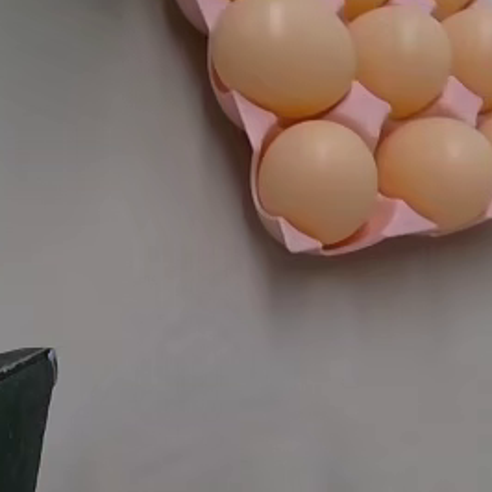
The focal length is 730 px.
Prompt: Moving the egg carton at pixel [361, 111] toward the smooth pale orange-tan egg: is that a move to the left or to the right in this view?
a) left b) right
Response: b

Prompt: Is the smooth pale orange-tan egg wider than a width of 9 cm?
a) Yes b) No
Response: b

